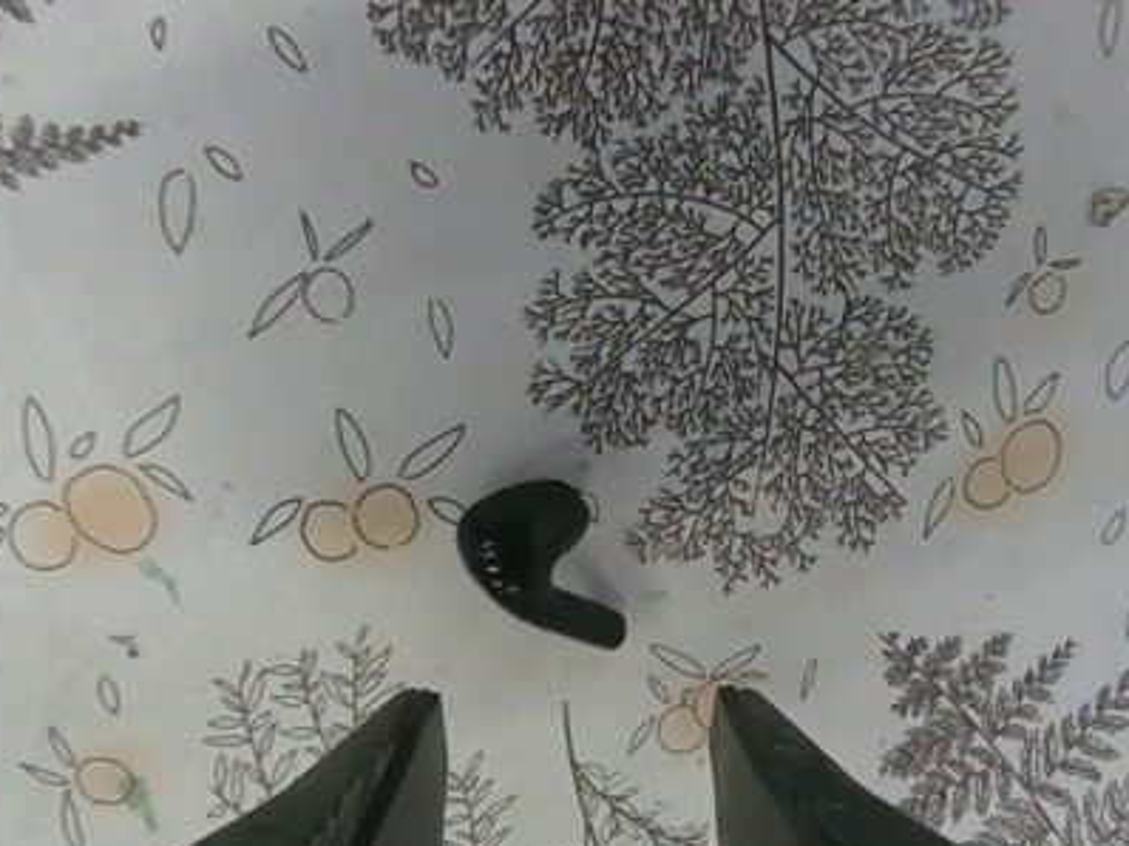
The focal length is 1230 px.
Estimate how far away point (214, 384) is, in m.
0.161
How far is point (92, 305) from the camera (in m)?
0.154
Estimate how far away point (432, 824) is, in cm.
13.4
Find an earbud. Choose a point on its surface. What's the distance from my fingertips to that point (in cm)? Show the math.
Where the fingertips would meet: pixel (575, 710), depth ≈ 14.9 cm
Earbud: pixel (523, 523), depth ≈ 16.8 cm
Ahead = object depth − fingertip depth = 16.8 − 14.9 = 1.9 cm
Right of the fingertips ≈ -0.7 cm
Down from the fingertips ≈ -2.3 cm
Total distance = √(ahead² + right² + down²) = √(1.9² + (-0.7)² + (-2.3)²) = 3.1 cm
